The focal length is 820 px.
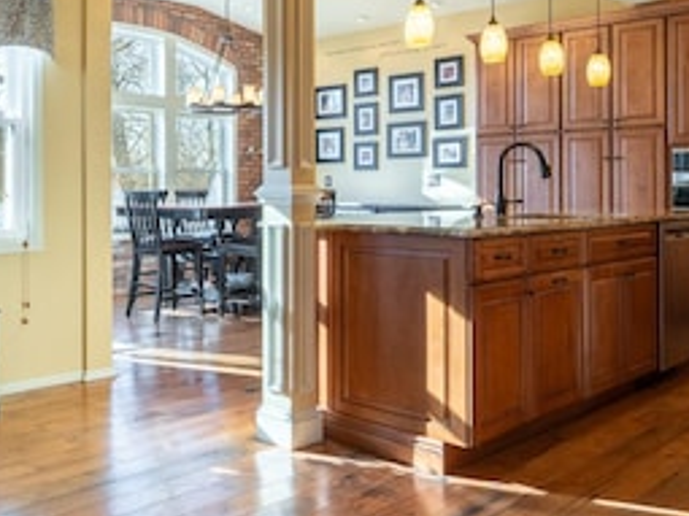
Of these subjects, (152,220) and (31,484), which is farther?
(152,220)

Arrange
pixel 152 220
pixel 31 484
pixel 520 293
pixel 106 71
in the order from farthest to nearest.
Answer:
pixel 152 220 → pixel 106 71 → pixel 520 293 → pixel 31 484

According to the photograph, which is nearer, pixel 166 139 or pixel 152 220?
pixel 152 220

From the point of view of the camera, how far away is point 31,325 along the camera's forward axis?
4.15 meters

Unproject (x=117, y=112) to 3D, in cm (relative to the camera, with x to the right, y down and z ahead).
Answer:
(-223, -143, 768)

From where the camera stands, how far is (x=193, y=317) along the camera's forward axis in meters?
6.59

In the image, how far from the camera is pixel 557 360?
3813mm

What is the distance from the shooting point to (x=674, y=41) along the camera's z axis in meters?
6.89

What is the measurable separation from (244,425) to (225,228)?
330 centimetres

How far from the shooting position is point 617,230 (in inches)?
168

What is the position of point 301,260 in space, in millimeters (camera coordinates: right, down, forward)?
(-204, 7, 3548)

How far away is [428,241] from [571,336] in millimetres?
963

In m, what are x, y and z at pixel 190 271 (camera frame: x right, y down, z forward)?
(-1.59, 0.14, 8.23)

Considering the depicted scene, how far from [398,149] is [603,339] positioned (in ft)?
16.8

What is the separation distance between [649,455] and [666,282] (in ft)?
4.33

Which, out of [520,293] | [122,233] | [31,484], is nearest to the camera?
[31,484]

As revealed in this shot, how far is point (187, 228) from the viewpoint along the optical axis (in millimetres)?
6991

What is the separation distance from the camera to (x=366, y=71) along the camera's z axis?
9243 mm

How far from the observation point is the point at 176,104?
8.13 m

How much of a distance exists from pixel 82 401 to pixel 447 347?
6.10 ft

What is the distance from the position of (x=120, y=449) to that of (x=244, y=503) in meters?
0.72

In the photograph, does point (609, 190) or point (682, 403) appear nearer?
point (682, 403)

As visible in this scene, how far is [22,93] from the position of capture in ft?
13.4
